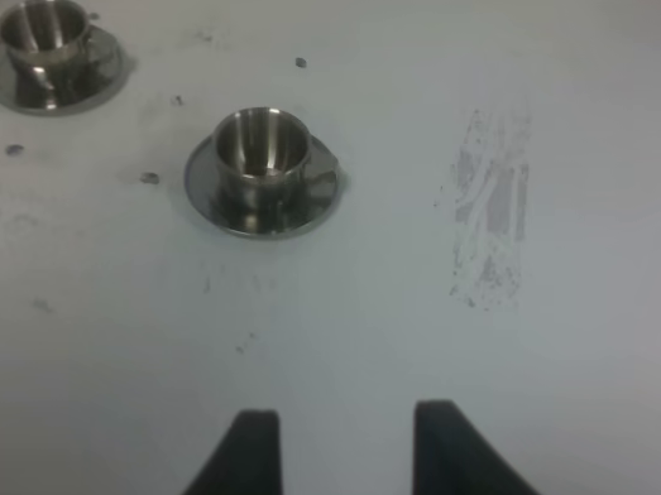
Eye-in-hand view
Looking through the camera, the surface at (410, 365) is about 40 cm away.
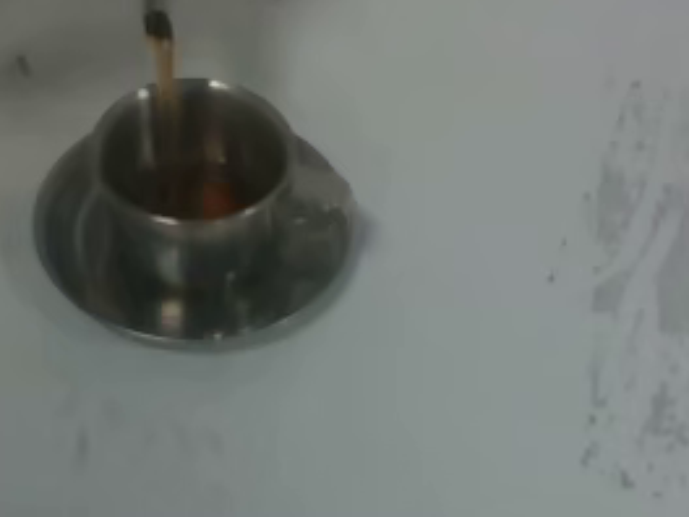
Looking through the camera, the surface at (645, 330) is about 47 cm away.
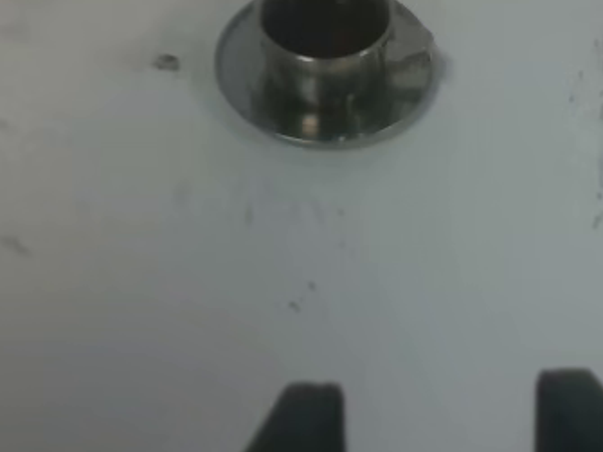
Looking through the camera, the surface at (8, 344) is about 40 cm away.
